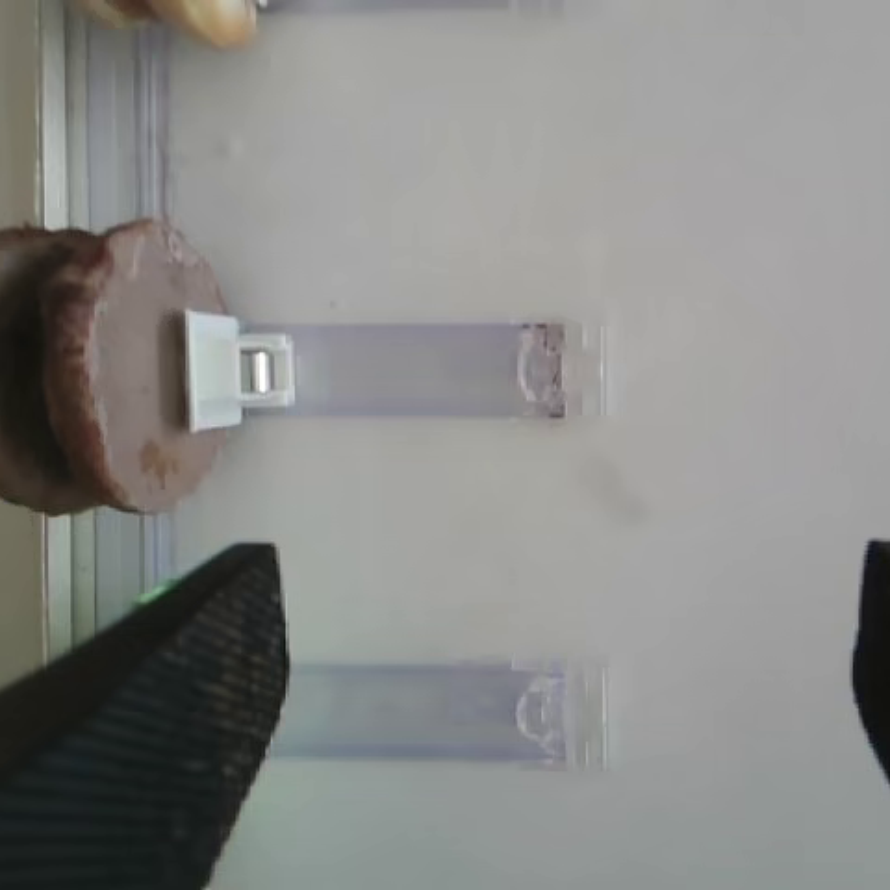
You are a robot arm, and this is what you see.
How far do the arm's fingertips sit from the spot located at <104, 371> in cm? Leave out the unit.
18.8

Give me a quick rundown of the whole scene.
Black gripper jaws show at the lower left and right edges over a plain whitish-grey surface. Translucent plastic strips with clear end pieces run across it, and the middle one has a small white clip at its left end. Brown round objects sit at the left, with a tan item partly visible at the top left.

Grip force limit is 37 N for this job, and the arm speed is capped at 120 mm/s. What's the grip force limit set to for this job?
The grip force limit is 37 N.

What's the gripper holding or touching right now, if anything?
Nothing, the jaws are open.

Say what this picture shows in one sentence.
A close view from a gripper camera shows a pale surface with clear plastic strips on it and brown round objects at the left edge.

